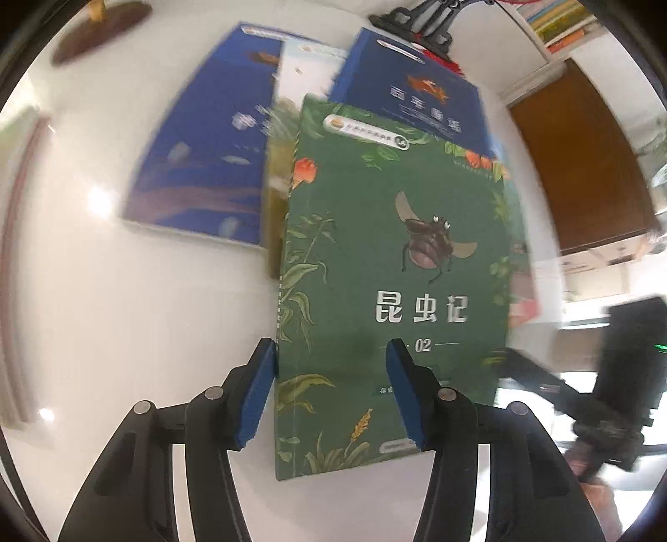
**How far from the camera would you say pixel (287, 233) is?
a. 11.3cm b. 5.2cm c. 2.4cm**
a. 11.3cm

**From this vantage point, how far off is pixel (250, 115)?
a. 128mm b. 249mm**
a. 128mm

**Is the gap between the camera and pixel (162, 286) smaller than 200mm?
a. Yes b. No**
a. Yes

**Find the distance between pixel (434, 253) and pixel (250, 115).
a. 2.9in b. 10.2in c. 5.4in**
c. 5.4in

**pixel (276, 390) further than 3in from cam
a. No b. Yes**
b. Yes

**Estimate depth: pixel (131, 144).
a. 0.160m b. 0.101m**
b. 0.101m

